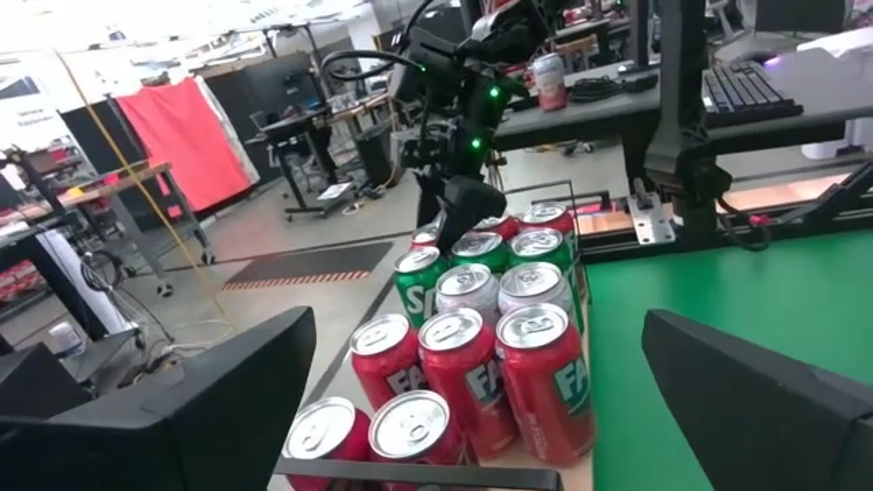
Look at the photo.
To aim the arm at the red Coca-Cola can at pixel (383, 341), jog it 5.9 centimeters left and 14.7 centimeters down.
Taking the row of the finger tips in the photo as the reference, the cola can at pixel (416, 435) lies below it.
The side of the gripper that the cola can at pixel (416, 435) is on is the left.
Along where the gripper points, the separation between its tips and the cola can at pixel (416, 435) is 12.0 centimeters.
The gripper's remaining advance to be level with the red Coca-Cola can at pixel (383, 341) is 22.9 centimeters.
